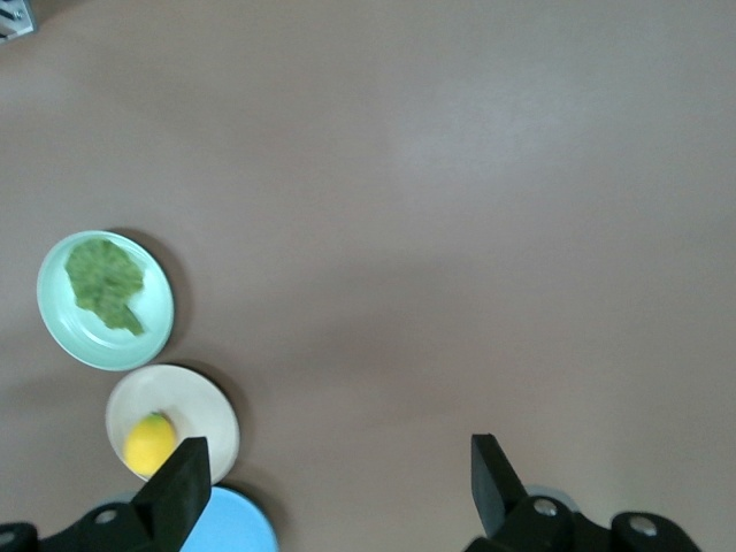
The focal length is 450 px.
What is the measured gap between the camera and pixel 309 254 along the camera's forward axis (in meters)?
0.593

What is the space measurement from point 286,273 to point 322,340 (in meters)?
0.106

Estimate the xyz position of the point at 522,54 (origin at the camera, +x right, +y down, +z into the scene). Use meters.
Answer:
(0.179, -0.262, 0.519)

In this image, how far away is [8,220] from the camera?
2.048ft

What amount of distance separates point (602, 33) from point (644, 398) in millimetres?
460

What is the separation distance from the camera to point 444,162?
552 mm

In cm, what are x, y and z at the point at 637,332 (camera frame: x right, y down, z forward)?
(34.6, 7.1, 57.1)

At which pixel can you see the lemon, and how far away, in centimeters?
[151,444], 61.8 centimeters

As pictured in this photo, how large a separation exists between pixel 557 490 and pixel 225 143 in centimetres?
65.9

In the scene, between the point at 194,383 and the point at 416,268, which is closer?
the point at 416,268

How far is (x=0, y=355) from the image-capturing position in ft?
2.201

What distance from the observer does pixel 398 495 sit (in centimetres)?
65.3

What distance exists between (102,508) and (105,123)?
61.7cm

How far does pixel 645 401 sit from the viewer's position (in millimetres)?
589

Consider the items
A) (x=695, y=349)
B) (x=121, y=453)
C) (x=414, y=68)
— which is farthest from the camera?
(x=121, y=453)

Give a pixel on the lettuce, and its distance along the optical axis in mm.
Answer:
[104, 282], 614 mm

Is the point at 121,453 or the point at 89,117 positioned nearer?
the point at 89,117

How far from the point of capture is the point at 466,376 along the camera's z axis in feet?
1.989

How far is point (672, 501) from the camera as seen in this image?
61.3 cm
